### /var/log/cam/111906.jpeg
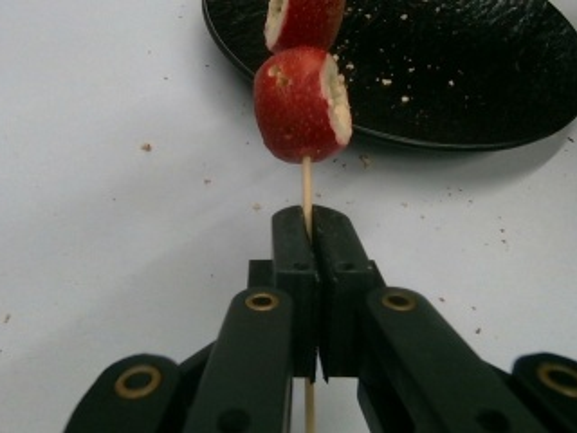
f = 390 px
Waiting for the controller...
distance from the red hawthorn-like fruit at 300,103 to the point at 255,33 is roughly one hundred thirty-six millimetres
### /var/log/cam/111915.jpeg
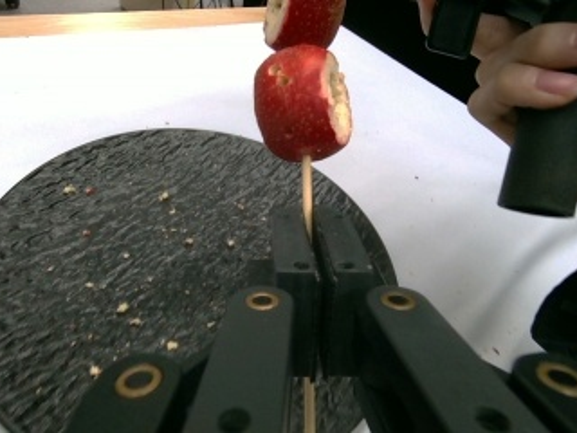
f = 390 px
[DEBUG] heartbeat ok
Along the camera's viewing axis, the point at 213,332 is one hundred eighty-one millimetres out.
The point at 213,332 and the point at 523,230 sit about two hundred sixty-nine millimetres from each other.
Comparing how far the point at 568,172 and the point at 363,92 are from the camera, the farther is the point at 363,92.
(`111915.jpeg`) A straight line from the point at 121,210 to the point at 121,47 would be two hundred twenty-eight millimetres long.
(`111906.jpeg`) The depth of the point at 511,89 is two hundred five millimetres.
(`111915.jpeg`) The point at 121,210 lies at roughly two hundred fourteen millimetres from the camera.
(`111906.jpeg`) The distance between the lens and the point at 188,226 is one hundred forty-eight millimetres.
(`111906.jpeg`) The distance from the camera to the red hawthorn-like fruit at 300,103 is eighty-three millimetres.
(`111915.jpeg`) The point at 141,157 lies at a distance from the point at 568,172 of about two hundred sixteen millimetres.
